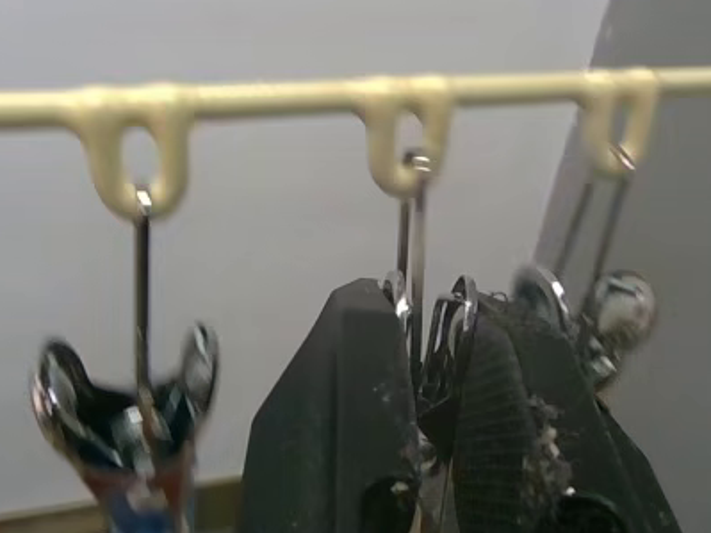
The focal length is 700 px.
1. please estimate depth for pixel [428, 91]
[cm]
~13.5 centimetres
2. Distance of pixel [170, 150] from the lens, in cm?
~11.8 centimetres
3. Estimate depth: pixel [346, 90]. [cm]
~12.8 centimetres
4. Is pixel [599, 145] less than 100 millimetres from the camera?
no
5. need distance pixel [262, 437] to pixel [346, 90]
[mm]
~75 millimetres
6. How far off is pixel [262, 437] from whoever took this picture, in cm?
~7.1 centimetres
